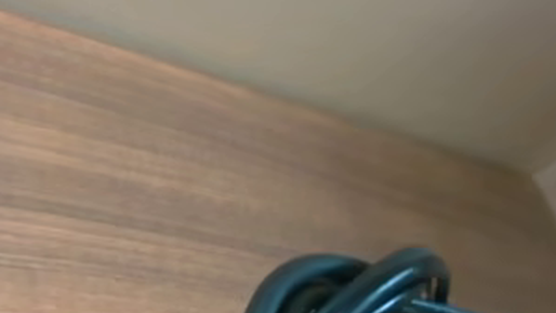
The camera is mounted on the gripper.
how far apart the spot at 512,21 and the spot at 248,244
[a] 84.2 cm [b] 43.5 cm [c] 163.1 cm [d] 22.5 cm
[b]
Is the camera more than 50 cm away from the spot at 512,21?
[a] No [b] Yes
[b]
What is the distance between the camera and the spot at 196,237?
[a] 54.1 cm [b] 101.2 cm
[a]
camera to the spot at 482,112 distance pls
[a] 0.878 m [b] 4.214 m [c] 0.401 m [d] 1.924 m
[a]
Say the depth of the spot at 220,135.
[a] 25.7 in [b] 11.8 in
[a]
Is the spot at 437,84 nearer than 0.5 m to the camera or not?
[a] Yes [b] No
[b]
